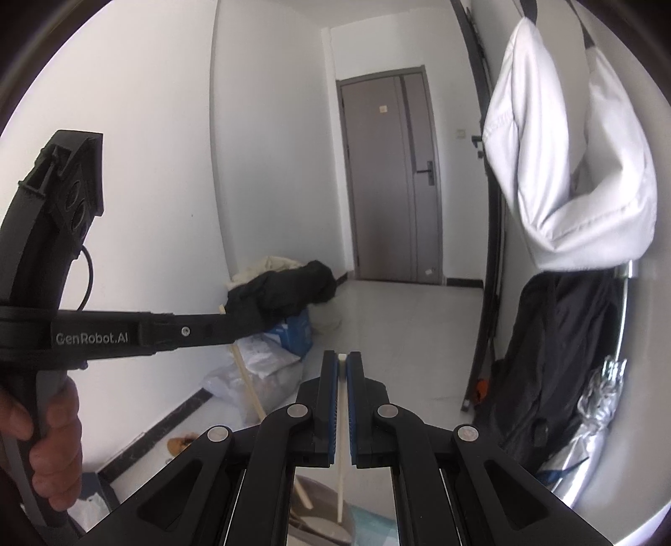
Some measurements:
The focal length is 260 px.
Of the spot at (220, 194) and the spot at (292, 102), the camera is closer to the spot at (220, 194).
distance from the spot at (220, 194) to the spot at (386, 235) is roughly 1.58 meters
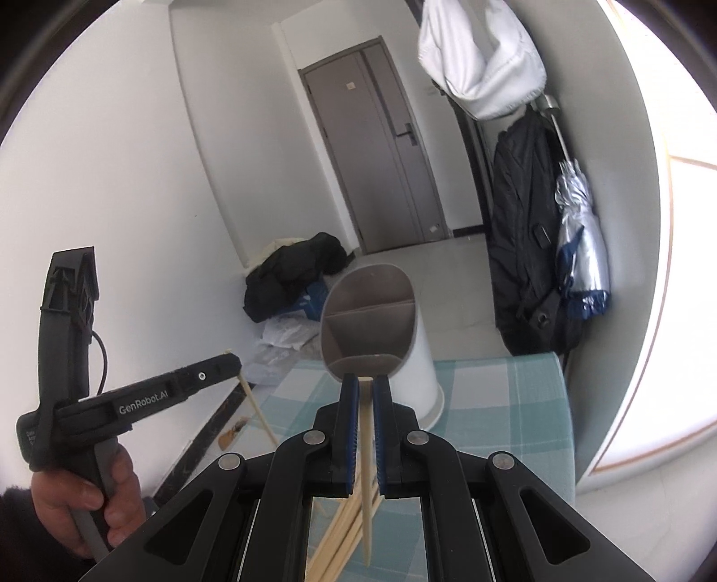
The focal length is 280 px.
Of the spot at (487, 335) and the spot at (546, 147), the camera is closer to the spot at (546, 147).
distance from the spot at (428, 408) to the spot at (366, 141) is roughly 2.44 meters
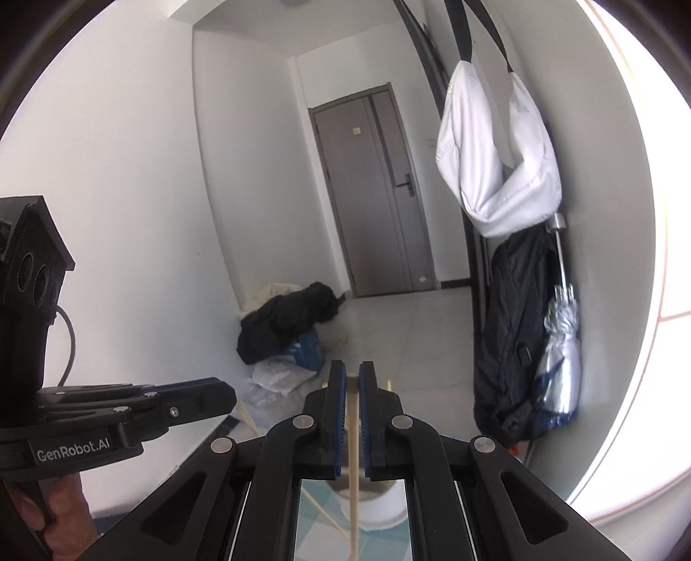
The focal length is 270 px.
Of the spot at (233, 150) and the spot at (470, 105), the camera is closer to the spot at (470, 105).
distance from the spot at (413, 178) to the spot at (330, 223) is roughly 0.90 meters
